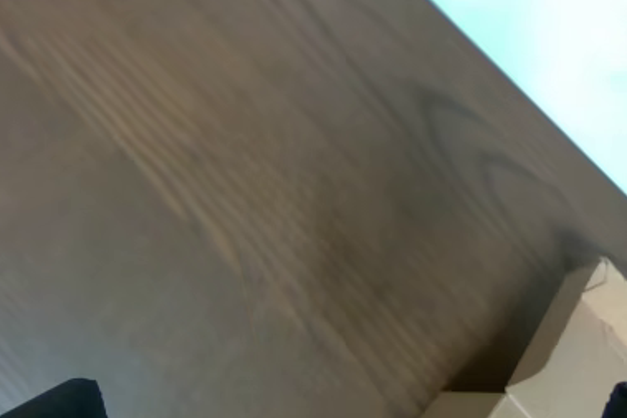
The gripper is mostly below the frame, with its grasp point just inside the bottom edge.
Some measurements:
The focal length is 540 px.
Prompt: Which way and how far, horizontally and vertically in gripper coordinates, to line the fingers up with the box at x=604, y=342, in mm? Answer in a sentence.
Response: Move 197 mm to the right and 194 mm down.

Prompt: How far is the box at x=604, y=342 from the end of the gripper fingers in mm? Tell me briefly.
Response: approx 379 mm

